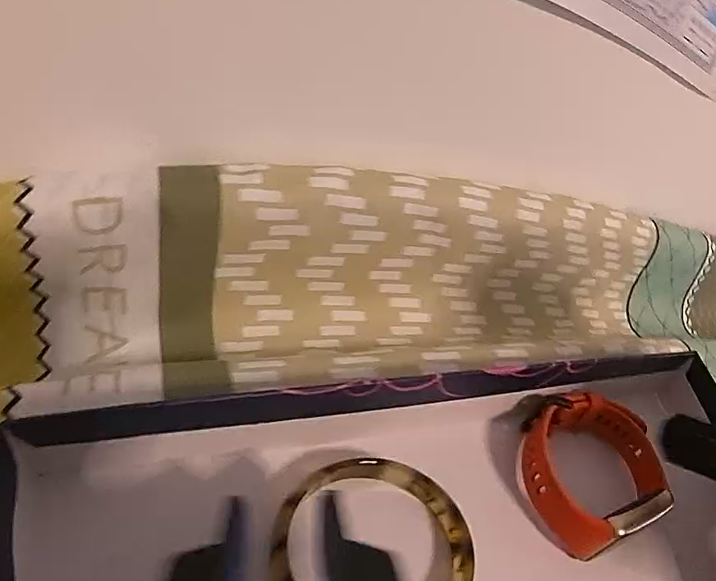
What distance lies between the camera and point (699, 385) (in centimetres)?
21.7

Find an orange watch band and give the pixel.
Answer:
(635, 473)

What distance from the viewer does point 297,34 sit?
166 millimetres

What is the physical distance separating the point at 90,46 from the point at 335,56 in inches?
3.45

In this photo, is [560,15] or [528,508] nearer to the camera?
[528,508]

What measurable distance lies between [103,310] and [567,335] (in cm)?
25.4

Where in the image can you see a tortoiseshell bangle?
[450,526]

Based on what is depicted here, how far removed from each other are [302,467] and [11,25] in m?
0.176

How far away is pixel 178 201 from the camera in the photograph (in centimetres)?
17.2

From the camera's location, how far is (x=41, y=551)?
9.8 cm

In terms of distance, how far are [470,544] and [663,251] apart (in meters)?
0.264

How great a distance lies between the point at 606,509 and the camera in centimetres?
16.9

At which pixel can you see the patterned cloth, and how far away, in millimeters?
(401, 263), 229 millimeters

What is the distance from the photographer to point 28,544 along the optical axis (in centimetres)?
9.6

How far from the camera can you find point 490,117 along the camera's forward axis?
22.0 cm

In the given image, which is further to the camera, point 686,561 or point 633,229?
point 633,229

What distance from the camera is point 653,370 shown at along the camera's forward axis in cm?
21.3

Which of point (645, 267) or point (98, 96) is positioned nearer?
point (98, 96)

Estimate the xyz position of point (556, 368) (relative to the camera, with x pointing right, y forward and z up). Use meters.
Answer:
(0.075, 0.177, -0.026)

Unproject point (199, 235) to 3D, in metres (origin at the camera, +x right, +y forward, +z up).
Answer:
(-0.058, 0.181, 0.021)
